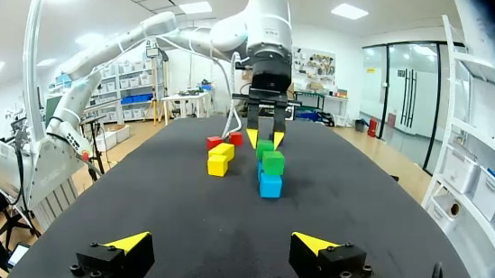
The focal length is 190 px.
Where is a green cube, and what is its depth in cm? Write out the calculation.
Position in the image: (273, 159)
Opposite edges: (273, 151), (273, 174)
Size in the image = 174 - 151 = 23 px
True size ≈ 3.7 cm
Depth = focal length × true size / size in the image = 190 × 3.7 / 23 = 30.6 cm
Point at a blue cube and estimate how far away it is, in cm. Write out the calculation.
Position in the image: (271, 183)
Opposite edges: (270, 175), (270, 198)
Size in the image = 198 - 175 = 23 px
True size ≈ 3.5 cm
Depth = focal length × true size / size in the image = 190 × 3.5 / 23 = 28.9 cm
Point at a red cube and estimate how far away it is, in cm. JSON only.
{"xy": [214, 141], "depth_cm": 45.9}
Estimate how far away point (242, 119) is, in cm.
79.0
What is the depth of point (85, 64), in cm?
51.2
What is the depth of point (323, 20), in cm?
302.4
